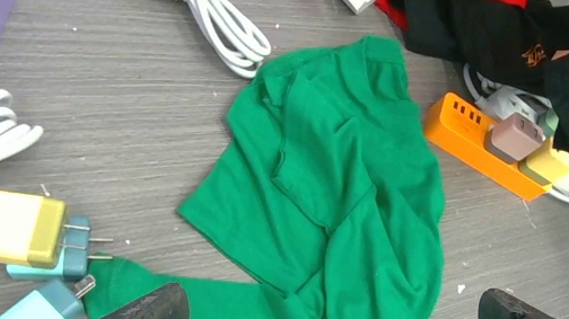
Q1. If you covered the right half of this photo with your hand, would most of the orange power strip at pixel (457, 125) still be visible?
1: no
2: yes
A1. 1

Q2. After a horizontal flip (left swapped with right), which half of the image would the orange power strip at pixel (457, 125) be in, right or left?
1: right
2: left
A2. 2

